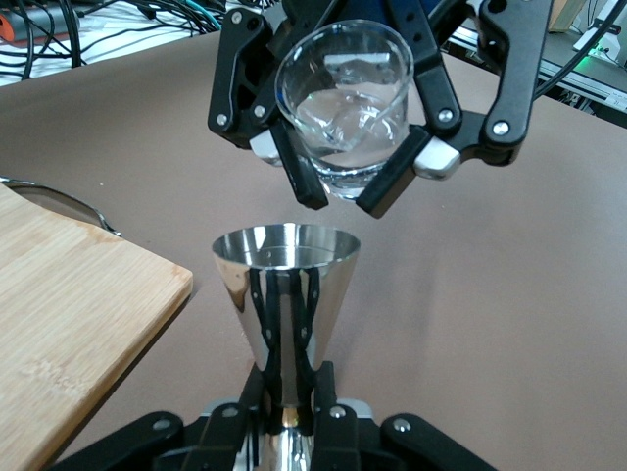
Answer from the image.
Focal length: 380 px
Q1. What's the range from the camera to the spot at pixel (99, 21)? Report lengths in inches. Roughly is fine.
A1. 22 inches

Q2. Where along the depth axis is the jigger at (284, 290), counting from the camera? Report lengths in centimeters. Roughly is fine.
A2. 10 centimeters

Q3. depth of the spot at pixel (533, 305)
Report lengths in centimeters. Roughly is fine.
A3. 35 centimeters

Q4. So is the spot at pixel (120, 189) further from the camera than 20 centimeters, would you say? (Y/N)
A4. Y

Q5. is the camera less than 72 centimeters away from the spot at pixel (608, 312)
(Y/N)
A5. Y

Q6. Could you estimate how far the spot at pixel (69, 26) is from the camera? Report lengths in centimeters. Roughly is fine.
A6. 45 centimeters

